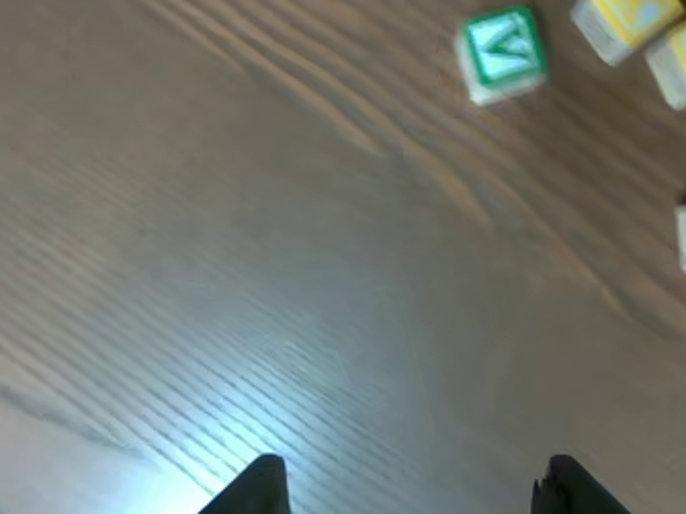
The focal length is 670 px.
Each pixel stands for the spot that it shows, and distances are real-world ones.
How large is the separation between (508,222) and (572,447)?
11.1 cm

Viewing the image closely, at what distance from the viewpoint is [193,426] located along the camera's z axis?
0.325 meters

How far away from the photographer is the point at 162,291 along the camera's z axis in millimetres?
326

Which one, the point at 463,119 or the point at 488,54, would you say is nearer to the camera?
the point at 488,54

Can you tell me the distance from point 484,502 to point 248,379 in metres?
0.126

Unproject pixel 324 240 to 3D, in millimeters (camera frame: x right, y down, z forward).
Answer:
(-8, -8, 318)

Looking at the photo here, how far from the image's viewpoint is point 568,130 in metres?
0.307

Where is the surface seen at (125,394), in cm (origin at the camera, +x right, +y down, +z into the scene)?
(-10.2, 6.5, 32.8)

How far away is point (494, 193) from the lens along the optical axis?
310 mm

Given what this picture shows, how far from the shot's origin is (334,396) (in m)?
0.318

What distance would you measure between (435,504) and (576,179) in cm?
16.9

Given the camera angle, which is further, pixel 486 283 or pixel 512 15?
pixel 486 283

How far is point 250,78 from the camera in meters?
0.322

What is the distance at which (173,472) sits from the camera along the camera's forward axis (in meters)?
0.326

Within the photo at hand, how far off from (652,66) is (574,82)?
38 mm

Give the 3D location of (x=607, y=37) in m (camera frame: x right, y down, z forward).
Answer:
(0.119, -0.099, 0.288)

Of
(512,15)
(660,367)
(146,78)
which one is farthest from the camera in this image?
(146,78)

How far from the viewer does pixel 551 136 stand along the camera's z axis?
30.8cm

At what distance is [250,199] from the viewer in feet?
1.055

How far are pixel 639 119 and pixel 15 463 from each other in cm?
34.1

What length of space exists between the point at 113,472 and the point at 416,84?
234mm

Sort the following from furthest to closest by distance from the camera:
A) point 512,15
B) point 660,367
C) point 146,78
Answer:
point 146,78
point 660,367
point 512,15
